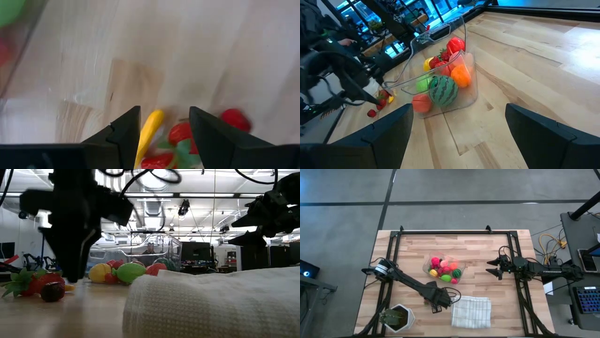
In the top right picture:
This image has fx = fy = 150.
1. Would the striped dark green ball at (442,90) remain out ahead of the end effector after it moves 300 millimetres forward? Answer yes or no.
no
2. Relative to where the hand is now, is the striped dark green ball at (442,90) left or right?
left
